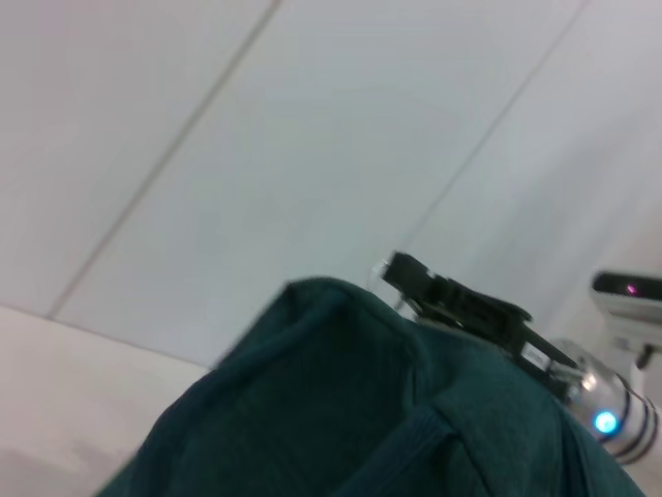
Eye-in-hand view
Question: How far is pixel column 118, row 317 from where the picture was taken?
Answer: 22 inches

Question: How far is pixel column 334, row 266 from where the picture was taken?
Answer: 28 inches

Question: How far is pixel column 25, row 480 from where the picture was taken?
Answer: 13 inches

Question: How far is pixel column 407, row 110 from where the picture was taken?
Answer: 25 inches

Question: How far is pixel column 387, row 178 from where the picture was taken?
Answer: 27 inches

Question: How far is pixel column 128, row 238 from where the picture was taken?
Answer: 20 inches

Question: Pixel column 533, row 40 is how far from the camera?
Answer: 29 inches

